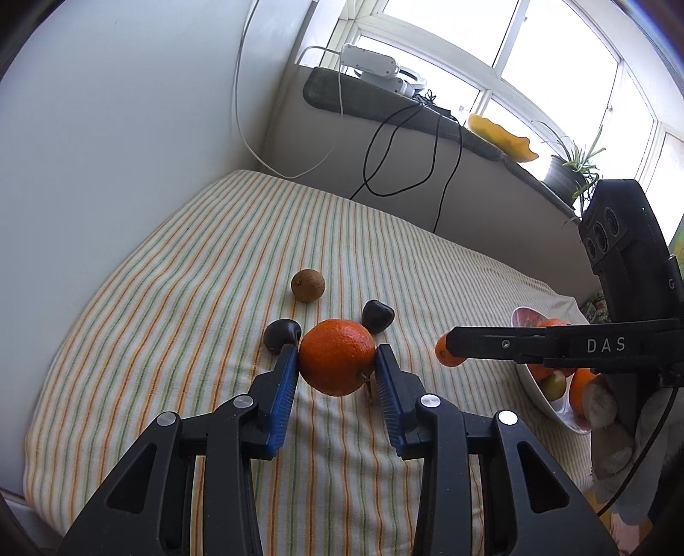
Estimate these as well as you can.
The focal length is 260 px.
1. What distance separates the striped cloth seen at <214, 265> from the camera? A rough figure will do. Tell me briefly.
Roughly 199 millimeters.
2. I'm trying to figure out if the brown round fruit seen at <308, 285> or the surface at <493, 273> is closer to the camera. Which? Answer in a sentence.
The brown round fruit seen at <308, 285> is in front.
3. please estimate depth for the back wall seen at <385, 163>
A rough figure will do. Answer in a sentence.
I'd estimate 448 millimeters.
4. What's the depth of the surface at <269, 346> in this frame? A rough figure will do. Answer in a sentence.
The surface at <269, 346> sits about 153 millimeters away.
